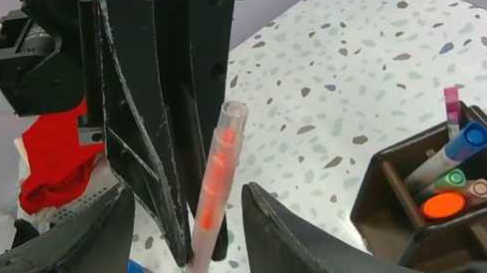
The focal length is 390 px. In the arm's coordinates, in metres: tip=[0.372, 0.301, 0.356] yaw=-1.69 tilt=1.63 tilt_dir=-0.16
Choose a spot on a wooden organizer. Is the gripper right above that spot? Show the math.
Wooden organizer: at (398, 236)
Going straight down, the gripper lands at: (223, 227)
Error right in the picture ≈ 0.064 m
Error up in the picture ≈ 0.103 m, ignoring height (the point only appears below the landing spot because of the viewpoint)
Picture right, in the arm's axes = (cos(yaw), sin(yaw)) = (cos(-1.69), sin(-1.69)) = (-0.119, -0.993)
Picture up, in the arm's axes = (-sin(yaw), cos(yaw)) = (0.993, -0.119)
Move = error right × picture right + error up × picture up = 0.064 × (-0.119, -0.993) + 0.103 × (0.993, -0.119) = (0.095, -0.076) m
Goal = tip + move = (0.372, 0.301) + (0.095, -0.076) = (0.467, 0.225) m
Length of the move = √(0.095² + (-0.076)²) = 0.122 m
Lined up (within 0.02 m)? 0.122 ≥ 0.02, so no
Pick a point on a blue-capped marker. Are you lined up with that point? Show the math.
Blue-capped marker: at (474, 137)
Going straight down, the gripper lands at: (223, 227)
Error right in the picture ≈ 0.124 m
Error up in the picture ≈ 0.070 m
Picture right, in the arm's axes = (cos(yaw), sin(yaw)) = (cos(-1.69), sin(-1.69)) = (-0.119, -0.993)
Picture up, in the arm's axes = (-sin(yaw), cos(yaw)) = (0.993, -0.119)
Move = error right × picture right + error up × picture up = 0.124 × (-0.119, -0.993) + 0.070 × (0.993, -0.119) = (0.055, -0.131) m
Goal = tip + move = (0.372, 0.301) + (0.055, -0.131) = (0.427, 0.170) m
Length of the move = √(0.055² + (-0.131)²) = 0.142 m
Lined up (within 0.02 m)? 0.142 ≥ 0.02, so no
